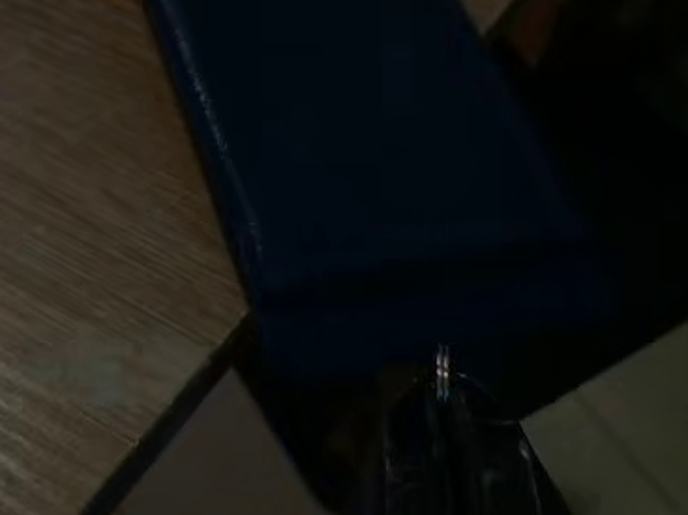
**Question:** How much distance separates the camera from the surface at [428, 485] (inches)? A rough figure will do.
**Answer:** 3

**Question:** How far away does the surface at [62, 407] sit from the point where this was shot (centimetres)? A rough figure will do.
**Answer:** 13

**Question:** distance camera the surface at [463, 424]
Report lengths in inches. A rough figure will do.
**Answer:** 3

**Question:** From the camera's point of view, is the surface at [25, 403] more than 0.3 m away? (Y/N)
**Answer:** N.

